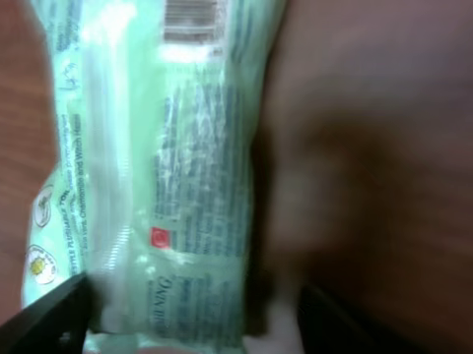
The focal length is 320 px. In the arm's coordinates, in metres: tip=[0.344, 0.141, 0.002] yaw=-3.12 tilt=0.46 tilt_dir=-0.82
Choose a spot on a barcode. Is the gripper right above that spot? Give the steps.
Barcode: pixel (194, 25)
Where the gripper would land: (192, 292)
Offset right in the picture ≈ 0.005 m
Offset up in the picture ≈ 0.072 m
Picture right, in the arm's axes = (cos(yaw), sin(yaw)) = (cos(-3.12), sin(-3.12)) = (-1.000, -0.022)
Picture up, in the arm's axes = (-sin(yaw), cos(yaw)) = (0.022, -1.000)
Move = offset right · picture right + offset up · picture up = 0.005 · (-1.000, -0.022) + 0.072 · (0.022, -1.000) = (-0.003, -0.072) m
Goal = tip + move = (0.344, 0.141) + (-0.003, -0.072) = (0.341, 0.069) m
Distance to move = √((-0.003)² + (-0.072)²) = 0.072 m
Lined up (within 0.02 m)? 0.072 ≥ 0.02, so no
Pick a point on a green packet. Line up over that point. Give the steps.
Green packet: pixel (142, 207)
Where the gripper would land: (192, 292)
Offset right in the picture ≈ -0.008 m
Offset up in the picture ≈ 0.027 m
Picture right, in the arm's axes = (cos(yaw), sin(yaw)) = (cos(-3.12), sin(-3.12)) = (-1.000, -0.022)
Picture up, in the arm's axes = (-sin(yaw), cos(yaw)) = (0.022, -1.000)
Move = offset right · picture right + offset up · picture up = -0.008 · (-1.000, -0.022) + 0.027 · (0.022, -1.000) = (0.009, -0.027) m
Goal = tip + move = (0.344, 0.141) + (0.009, -0.027) = (0.353, 0.114) m
Distance to move = √(0.009² + (-0.027)²) = 0.028 m
Lined up before the move (within 0.02 m)? 0.028 ≥ 0.02, so no
